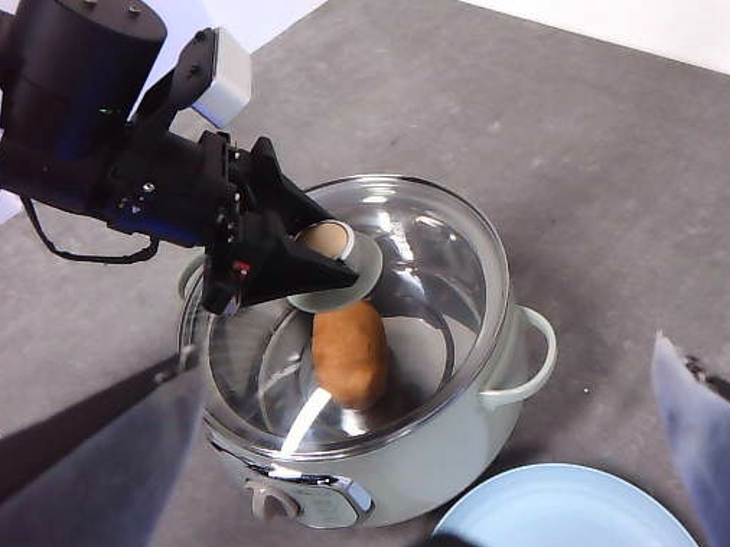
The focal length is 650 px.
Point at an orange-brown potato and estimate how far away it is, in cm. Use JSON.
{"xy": [352, 351], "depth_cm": 46.5}
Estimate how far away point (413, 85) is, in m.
0.836
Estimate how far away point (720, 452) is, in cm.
10.6
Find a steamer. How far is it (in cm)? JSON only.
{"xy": [437, 451], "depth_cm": 41.9}
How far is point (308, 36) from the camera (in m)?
0.960
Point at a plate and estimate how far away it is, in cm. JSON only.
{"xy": [574, 531], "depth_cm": 45.5}
